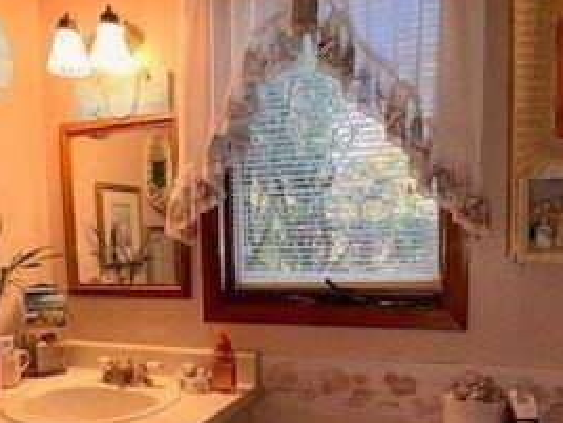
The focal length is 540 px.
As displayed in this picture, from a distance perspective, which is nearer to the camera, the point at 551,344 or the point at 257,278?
the point at 551,344

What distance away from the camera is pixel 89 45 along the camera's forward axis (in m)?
1.99

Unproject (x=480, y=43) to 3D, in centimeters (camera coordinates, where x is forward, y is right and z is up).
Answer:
(153, 52, 42)

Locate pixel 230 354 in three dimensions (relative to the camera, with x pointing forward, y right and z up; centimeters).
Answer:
(169, -17, -47)

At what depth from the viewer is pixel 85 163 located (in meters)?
2.03

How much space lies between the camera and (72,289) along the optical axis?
2.02m

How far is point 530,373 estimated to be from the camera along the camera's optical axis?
1512mm

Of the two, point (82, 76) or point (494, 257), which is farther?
point (82, 76)

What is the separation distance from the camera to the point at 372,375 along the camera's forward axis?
5.35 feet

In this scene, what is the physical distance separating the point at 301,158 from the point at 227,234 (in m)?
0.35

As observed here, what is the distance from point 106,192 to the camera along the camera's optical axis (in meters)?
2.00

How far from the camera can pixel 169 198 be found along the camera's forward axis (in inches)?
74.4

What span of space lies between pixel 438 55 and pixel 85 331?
5.00ft

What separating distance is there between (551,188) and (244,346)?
1.02 meters

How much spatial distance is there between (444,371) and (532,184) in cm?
58

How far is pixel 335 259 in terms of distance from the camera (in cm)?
175

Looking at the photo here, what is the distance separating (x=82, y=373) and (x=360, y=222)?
1.13 metres

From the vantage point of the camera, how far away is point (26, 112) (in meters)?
2.03

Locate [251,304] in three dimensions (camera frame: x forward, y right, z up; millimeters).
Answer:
(1785, -105, -321)

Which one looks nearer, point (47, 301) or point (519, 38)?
point (519, 38)

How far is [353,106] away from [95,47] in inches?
33.5
